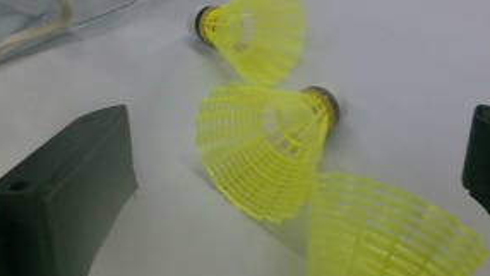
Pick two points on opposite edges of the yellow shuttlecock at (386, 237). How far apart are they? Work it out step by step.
Actual span: about 5.3 cm
Opposite edges: (309, 237), (478, 237)
Span in the image = 478 - 309 = 169 px
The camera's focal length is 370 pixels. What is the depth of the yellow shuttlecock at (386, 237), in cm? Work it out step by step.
Depth = focal length * actual span / span in the image = 370 * 5.3 / 169 = 11.6 cm
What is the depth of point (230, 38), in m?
0.24
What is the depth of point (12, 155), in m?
0.20
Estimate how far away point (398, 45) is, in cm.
26.9
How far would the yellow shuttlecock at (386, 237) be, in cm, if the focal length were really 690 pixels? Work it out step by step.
Depth = focal length * actual span / span in the image = 690 * 5.3 / 169 = 21.6 cm
